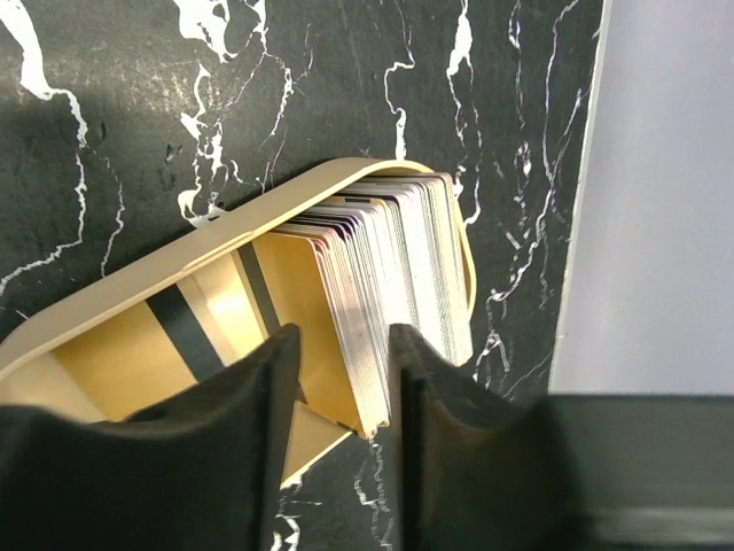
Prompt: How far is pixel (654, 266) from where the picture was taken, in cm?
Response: 31.5 centimetres.

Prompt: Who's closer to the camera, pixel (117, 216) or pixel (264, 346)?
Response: Pixel (264, 346).

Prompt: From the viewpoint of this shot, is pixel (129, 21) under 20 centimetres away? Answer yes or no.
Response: Yes.

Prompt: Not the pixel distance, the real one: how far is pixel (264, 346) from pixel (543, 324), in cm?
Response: 25.3 centimetres.

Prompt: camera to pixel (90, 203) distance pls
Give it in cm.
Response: 15.7 centimetres.

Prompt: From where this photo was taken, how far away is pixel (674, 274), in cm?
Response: 30.5 centimetres.

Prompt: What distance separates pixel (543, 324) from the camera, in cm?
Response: 32.2 centimetres.

